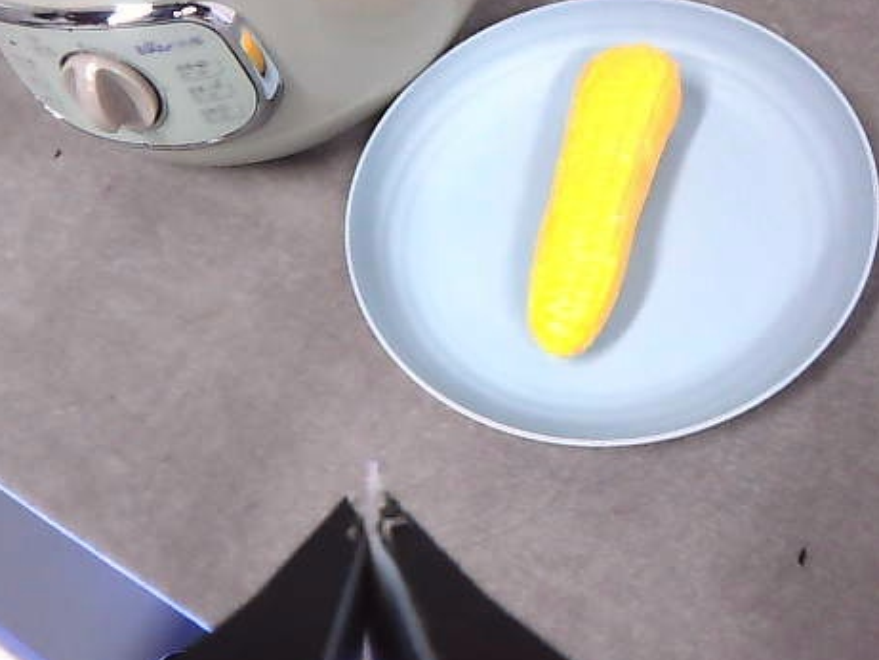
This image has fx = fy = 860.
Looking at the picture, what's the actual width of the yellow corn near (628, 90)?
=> 34 millimetres.
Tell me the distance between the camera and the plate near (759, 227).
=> 336 millimetres.
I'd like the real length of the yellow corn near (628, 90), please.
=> 130 millimetres.
